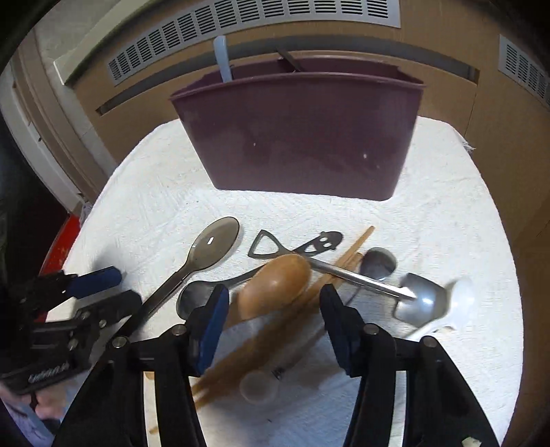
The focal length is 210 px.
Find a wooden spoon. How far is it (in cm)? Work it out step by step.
Position in the image: (283, 278)
Edges: (251, 279), (279, 309)
Size in pixels = sqrt((279 - 251)**2 + (309 - 279)**2) = 41 px
Actual size ~ 2.7 cm
Depth = focal length * actual size / size in pixels = 210 * 2.7 / 41 = 13.8 cm
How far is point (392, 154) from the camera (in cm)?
12.6
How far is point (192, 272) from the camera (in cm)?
15.6
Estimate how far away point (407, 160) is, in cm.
19.0
